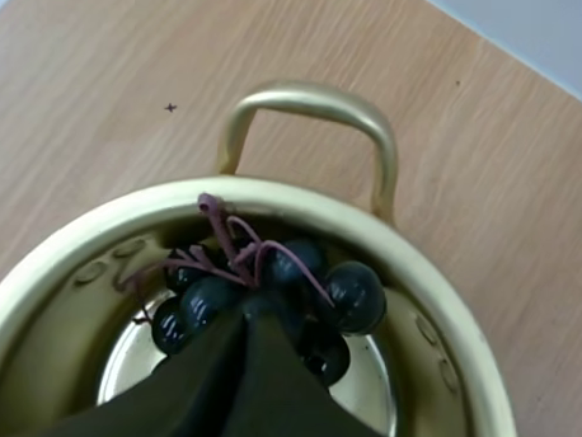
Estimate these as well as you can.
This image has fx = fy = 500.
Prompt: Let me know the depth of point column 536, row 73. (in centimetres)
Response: Around 22.7 cm.

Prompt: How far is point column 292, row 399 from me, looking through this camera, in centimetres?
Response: Around 7.4 cm.

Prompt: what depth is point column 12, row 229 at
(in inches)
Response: Around 8.7 in.

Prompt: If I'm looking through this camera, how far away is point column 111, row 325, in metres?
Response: Around 0.197 m.

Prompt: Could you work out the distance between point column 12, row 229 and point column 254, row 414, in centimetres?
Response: Around 19.5 cm.

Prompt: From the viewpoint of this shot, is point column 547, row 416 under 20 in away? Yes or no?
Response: Yes.

